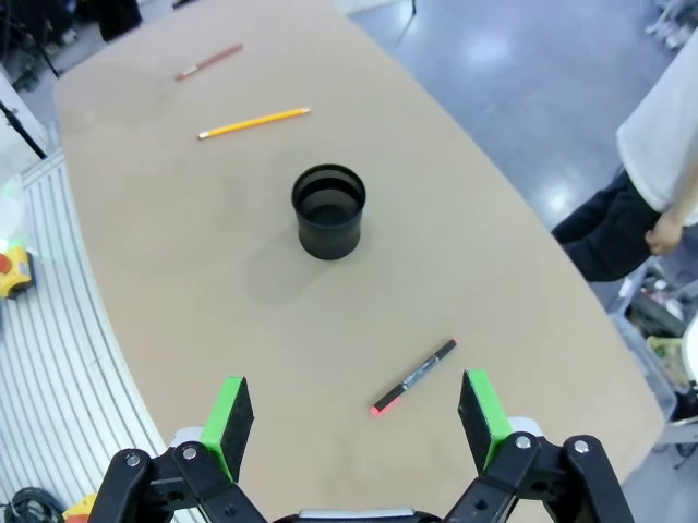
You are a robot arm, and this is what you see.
### Of point (293, 305) and point (193, 70), which one is farther from the camera? Answer in a sentence.
That would be point (193, 70).

### Okay, point (191, 140) versus point (194, 406): which one's closer to the camera? Answer in a sentence.
Pretty sure it's point (194, 406).

### Estimate depth: point (659, 408). I need it in millimeters. Answer in a sentence.
The depth is 448 mm.

### how far point (293, 305) from point (129, 313)
I need it in millimeters. Answer in a sentence.
It comes to 227 mm.

### What distance separates point (244, 185) from the camera, in millimeters? Tell me briefly.
About 542 mm.

### Tell me the distance between the camera and point (129, 313). I need it in millimeters. Tell me briefly.
About 474 mm from the camera.

